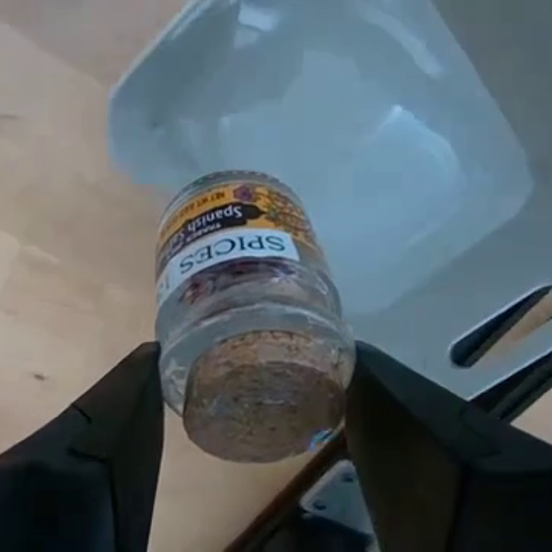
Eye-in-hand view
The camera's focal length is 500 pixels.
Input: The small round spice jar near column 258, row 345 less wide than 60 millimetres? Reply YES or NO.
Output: YES.
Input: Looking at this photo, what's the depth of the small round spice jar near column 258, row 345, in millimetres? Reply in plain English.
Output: The distance from the camera to the small round spice jar near column 258, row 345 is 83 millimetres.
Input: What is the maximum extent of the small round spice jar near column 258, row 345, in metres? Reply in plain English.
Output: The actual length of the small round spice jar near column 258, row 345 is close to 0.064 metres.
